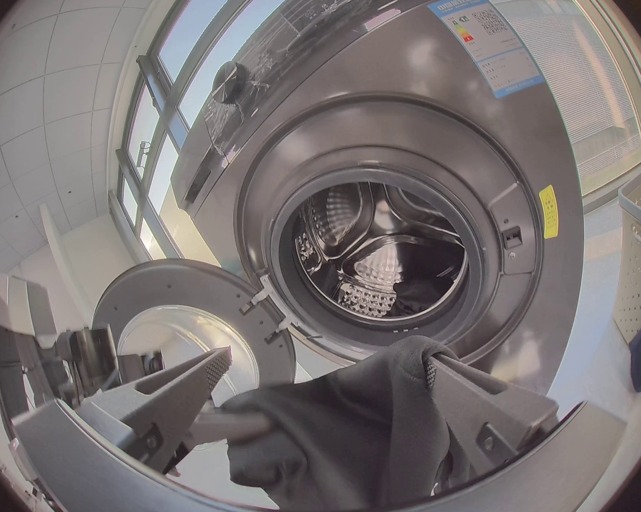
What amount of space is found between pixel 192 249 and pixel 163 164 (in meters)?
0.963

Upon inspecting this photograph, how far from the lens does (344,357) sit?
38.2cm

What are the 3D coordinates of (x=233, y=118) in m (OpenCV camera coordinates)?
(-0.114, -0.181, 0.204)

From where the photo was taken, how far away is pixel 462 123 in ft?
0.417

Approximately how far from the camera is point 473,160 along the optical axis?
0.462ft

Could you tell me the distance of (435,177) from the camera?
16.7cm

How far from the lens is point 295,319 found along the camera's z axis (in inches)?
15.12

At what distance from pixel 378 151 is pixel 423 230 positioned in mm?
351

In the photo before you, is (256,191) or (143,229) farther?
(143,229)

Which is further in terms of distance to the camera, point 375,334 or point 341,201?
point 341,201

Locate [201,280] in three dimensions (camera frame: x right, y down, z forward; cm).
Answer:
(-20.8, 4.3, 30.2)

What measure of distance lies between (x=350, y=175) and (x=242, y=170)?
158 millimetres

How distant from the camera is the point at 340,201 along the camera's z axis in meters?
0.542

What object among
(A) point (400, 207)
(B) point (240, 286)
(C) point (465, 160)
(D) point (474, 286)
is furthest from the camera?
(A) point (400, 207)

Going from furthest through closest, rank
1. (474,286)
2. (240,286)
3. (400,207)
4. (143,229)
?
(143,229) > (400,207) > (240,286) > (474,286)

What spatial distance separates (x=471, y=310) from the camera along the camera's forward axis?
0.676 ft

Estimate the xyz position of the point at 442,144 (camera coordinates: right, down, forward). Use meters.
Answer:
(0.117, -0.106, 0.148)

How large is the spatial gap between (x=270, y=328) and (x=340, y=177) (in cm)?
29.1

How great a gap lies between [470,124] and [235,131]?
271 mm

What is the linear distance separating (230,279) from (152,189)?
8.277 feet

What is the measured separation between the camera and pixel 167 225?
200.4 centimetres

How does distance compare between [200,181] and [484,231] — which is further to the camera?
[200,181]

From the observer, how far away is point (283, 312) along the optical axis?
0.386 metres
